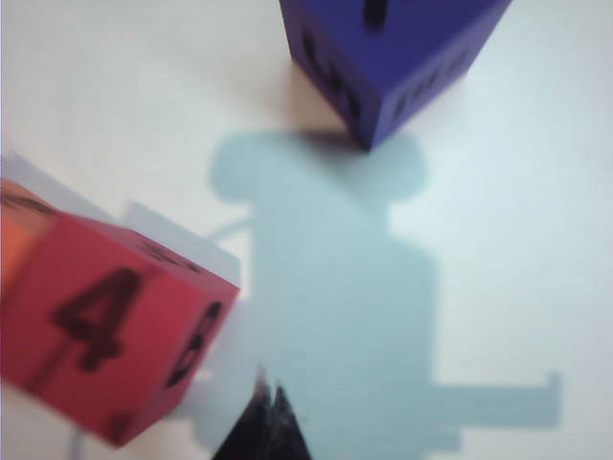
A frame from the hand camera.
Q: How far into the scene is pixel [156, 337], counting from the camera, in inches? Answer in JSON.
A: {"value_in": 5.0}
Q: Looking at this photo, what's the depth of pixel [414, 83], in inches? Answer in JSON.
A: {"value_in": 5.3}
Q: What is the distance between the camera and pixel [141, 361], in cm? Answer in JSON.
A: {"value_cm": 12.6}
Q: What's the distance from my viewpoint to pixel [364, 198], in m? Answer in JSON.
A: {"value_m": 0.174}
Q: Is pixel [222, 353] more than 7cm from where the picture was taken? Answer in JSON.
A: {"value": true}
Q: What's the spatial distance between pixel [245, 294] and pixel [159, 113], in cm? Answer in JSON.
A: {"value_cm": 8.2}
